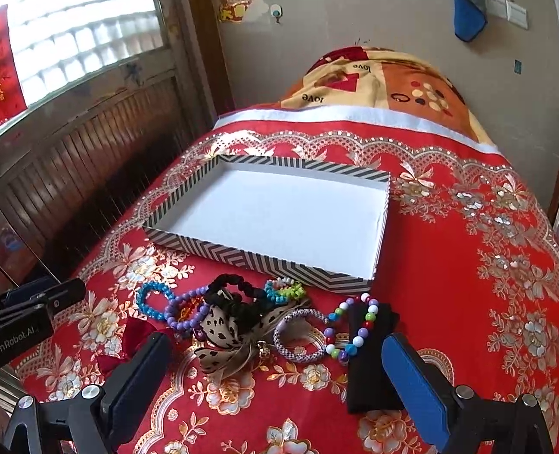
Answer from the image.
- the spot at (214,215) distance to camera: 41.9cm
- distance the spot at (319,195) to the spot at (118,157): 50.8cm
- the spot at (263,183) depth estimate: 47.1cm
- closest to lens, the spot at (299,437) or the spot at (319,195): the spot at (299,437)
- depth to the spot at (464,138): 47.8cm
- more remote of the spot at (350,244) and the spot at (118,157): the spot at (118,157)
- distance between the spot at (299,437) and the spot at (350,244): 23.8cm
